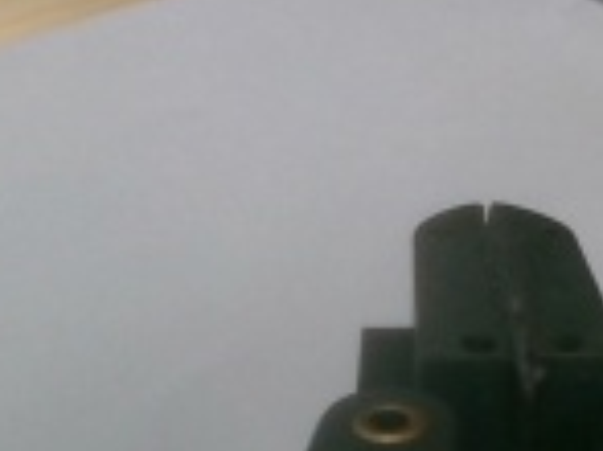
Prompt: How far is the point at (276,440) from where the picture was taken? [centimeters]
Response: 21.7 centimeters

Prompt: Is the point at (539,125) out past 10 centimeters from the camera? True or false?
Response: true

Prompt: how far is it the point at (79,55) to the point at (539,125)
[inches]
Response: 6.9 inches

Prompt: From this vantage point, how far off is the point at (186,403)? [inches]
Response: 8.8 inches

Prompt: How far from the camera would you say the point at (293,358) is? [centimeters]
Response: 23.6 centimeters

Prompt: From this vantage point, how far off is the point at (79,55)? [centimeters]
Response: 34.7 centimeters

